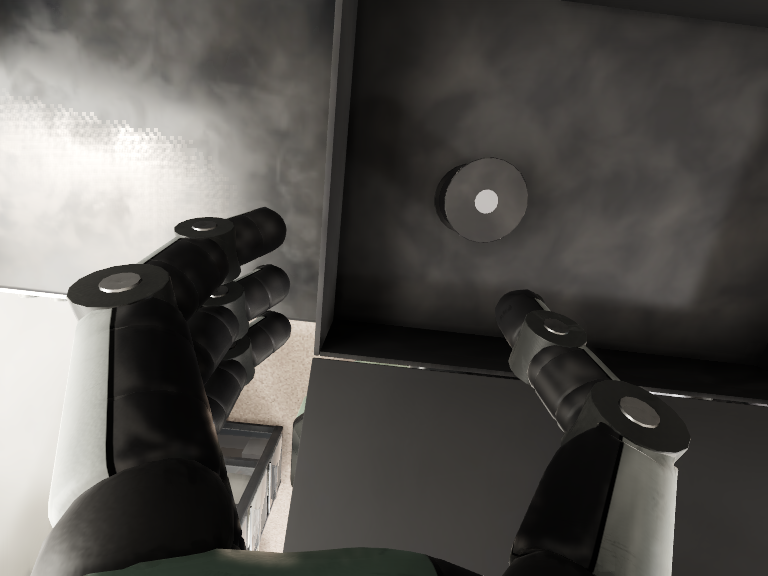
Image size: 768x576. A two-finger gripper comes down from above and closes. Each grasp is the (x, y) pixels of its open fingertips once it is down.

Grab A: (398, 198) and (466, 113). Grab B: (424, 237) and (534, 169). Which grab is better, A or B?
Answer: B

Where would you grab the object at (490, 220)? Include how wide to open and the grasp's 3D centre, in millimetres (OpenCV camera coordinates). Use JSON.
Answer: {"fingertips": [[466, 251], [484, 144]], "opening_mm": 74, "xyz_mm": [65, -62, 239]}

